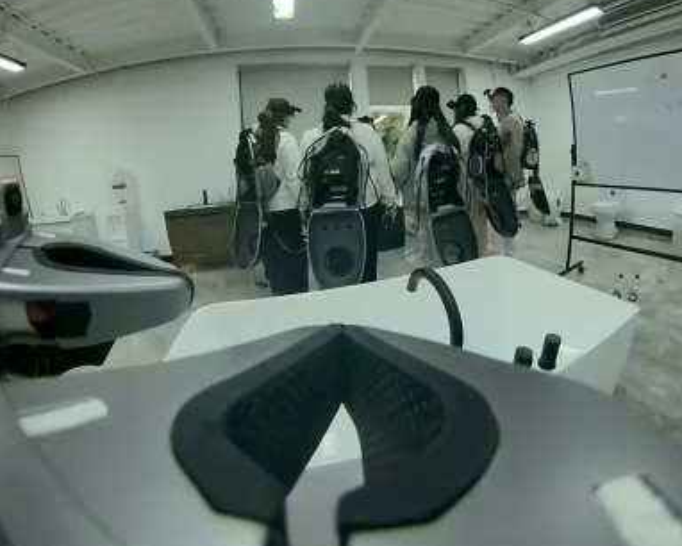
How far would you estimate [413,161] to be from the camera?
4.937 ft

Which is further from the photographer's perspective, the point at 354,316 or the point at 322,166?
the point at 322,166

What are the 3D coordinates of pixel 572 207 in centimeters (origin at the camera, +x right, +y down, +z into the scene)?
(181.4, -39.9, 168.2)

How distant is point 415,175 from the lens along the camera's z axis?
1.536m

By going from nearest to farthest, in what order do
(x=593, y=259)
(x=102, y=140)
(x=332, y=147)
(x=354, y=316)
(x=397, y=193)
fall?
(x=354, y=316)
(x=332, y=147)
(x=397, y=193)
(x=593, y=259)
(x=102, y=140)

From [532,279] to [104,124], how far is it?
15.017ft

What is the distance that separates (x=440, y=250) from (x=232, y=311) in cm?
122.8

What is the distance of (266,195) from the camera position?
5.269ft

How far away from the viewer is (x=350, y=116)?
1305 mm

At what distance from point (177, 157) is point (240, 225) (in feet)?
6.825

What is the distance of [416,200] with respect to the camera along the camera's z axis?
5.169 ft

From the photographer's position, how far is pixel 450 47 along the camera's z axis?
270.8cm

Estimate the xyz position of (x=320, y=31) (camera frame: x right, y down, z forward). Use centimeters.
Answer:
(-27.2, -285.4, 237.7)

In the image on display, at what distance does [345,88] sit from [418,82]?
8.653ft

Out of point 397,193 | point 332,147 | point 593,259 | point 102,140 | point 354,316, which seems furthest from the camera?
point 102,140

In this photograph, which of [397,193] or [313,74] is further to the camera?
[313,74]

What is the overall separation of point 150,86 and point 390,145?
10.962 ft

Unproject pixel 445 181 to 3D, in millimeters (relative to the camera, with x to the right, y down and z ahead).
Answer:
(647, -541, 1515)

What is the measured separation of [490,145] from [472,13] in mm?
2100

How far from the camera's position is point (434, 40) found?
2638mm

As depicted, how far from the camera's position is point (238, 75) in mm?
2629

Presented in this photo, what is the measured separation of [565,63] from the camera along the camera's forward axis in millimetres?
2298

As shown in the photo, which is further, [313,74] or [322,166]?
[313,74]
